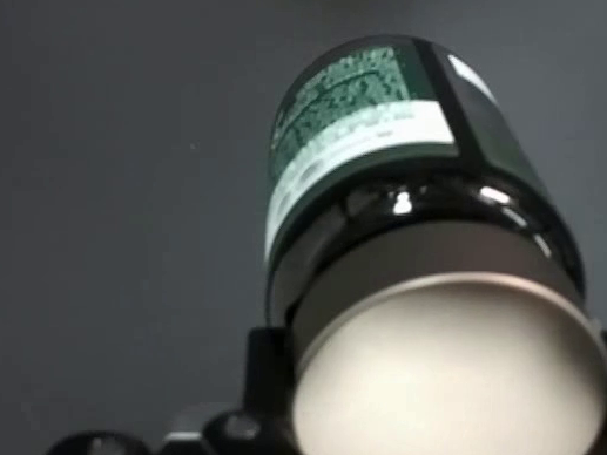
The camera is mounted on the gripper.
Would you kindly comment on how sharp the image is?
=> The image is rather soft and grainy, so the fine print can't be read.
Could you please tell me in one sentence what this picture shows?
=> It shows a close-up of a dark bottle with a green and white label and a pale lid, seen against a plain dark grey surface.
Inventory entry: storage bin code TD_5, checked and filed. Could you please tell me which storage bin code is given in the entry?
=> The bin code is TD_5.
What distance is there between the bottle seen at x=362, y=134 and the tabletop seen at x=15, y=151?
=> 0.285 m
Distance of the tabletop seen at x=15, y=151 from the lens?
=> 0.422 m
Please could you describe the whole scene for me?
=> A dark, glossy container with a broad, light-coloured cap fills much of the right side, with its cap towards the camera. Its label has green and white areas, and black parts, probably of a gripper, show along the bottom edge. The background is a plain dark grey surface.
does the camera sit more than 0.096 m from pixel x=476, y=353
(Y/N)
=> Y
